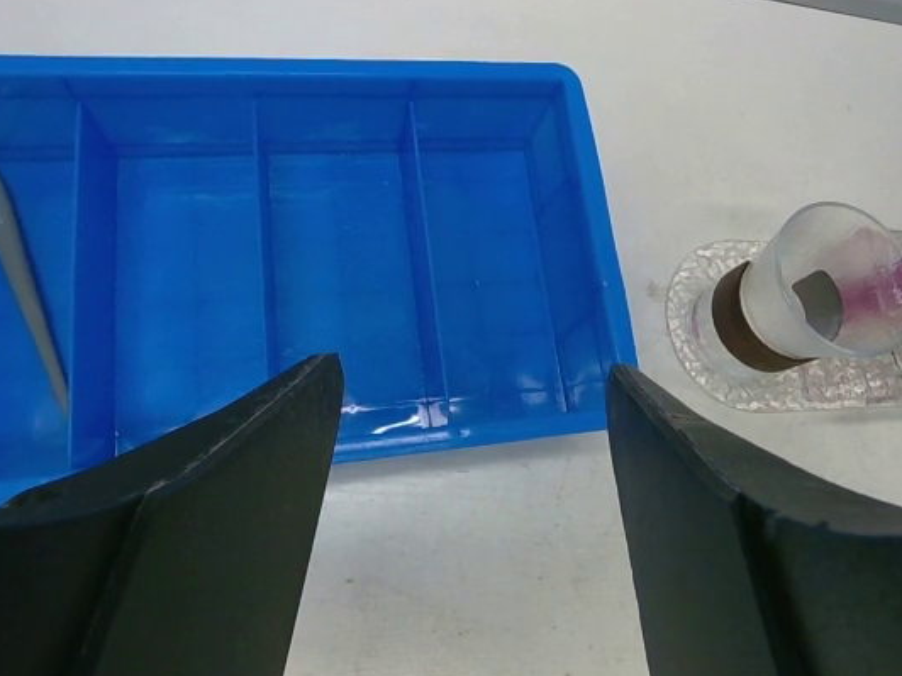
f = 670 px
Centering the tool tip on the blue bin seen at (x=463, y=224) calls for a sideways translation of 1.7 centimeters to the left.
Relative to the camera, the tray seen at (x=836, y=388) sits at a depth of 44.1 centimeters.
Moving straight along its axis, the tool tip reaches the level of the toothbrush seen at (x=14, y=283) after 13.5 centimeters.
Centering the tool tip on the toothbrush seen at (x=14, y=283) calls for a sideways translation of 24.3 centimeters to the left.
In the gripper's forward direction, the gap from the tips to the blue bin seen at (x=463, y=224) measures 21.6 centimeters.
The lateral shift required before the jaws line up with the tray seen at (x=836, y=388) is 23.1 centimeters to the right.
